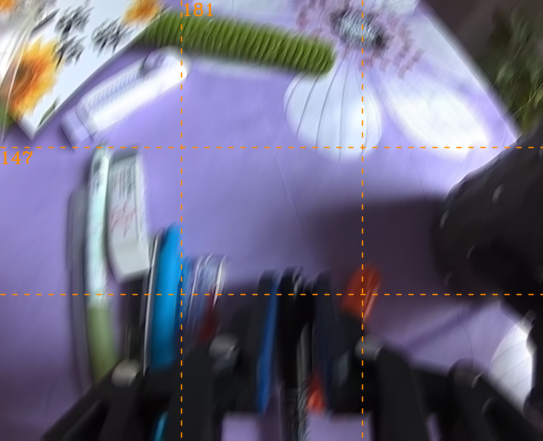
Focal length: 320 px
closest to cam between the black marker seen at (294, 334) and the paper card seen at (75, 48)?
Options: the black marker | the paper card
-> the black marker
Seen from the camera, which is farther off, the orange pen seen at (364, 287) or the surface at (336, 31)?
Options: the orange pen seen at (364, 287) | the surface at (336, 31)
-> the surface at (336, 31)
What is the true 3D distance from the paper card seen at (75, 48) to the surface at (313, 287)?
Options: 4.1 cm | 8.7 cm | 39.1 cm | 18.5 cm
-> 18.5 cm
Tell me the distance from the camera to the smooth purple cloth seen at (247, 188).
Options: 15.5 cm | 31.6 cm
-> 15.5 cm
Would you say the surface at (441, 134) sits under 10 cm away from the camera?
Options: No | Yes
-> No
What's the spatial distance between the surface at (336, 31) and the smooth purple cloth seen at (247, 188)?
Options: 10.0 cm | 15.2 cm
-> 15.2 cm
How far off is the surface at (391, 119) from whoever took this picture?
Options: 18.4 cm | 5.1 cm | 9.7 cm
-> 18.4 cm
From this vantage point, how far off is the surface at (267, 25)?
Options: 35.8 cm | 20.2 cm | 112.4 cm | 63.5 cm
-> 20.2 cm
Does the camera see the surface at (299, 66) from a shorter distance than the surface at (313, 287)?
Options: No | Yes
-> No
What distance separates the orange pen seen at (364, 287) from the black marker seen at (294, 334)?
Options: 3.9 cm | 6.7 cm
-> 3.9 cm
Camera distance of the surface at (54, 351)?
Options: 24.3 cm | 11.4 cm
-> 11.4 cm
